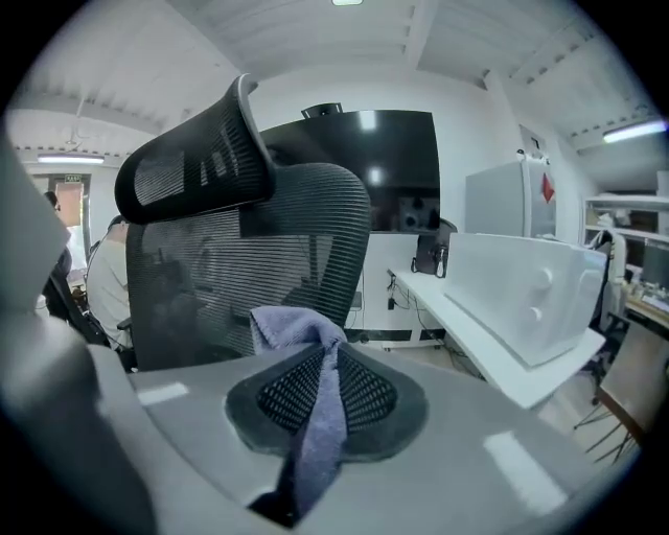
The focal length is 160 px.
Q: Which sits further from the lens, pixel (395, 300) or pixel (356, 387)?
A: pixel (395, 300)
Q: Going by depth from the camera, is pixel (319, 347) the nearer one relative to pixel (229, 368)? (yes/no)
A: no
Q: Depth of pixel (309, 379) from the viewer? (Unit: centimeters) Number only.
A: 8.5
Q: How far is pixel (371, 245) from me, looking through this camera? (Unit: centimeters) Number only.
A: 107.2
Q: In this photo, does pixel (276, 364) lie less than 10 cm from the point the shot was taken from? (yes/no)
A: yes
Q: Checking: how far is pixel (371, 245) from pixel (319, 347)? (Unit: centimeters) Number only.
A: 102.5
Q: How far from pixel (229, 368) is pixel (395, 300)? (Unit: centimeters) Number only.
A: 113.0
